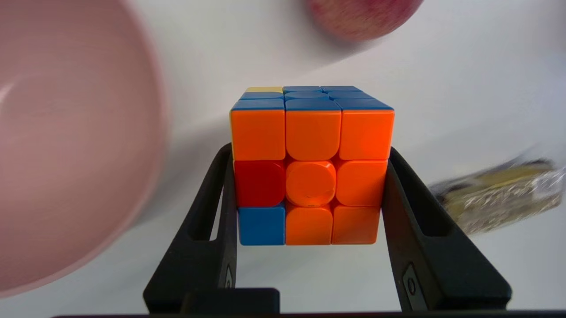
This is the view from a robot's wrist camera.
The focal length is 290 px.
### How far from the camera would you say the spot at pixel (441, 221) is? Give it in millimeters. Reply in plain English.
From the lens, the spot at pixel (441, 221) is about 91 mm away.

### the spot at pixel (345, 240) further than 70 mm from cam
yes

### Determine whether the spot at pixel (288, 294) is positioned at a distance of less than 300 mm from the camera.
yes

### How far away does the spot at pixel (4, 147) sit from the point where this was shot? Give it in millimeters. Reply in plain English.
The estimated depth of the spot at pixel (4, 147) from the camera is 166 mm.

